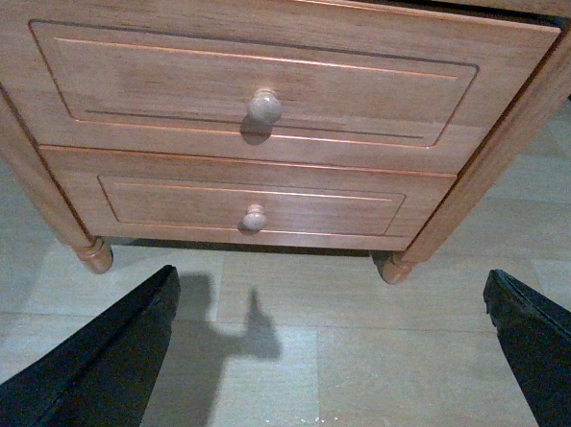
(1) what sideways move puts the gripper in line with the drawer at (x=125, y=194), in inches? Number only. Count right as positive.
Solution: -6.8
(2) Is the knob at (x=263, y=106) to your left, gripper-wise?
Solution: yes
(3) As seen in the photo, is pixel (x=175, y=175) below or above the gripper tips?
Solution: above
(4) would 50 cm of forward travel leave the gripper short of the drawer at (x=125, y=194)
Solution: no
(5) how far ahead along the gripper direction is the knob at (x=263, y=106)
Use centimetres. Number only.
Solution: 17.7
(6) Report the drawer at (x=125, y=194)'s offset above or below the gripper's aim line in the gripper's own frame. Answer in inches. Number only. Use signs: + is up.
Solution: -4.2
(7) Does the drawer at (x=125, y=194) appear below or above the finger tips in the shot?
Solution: above
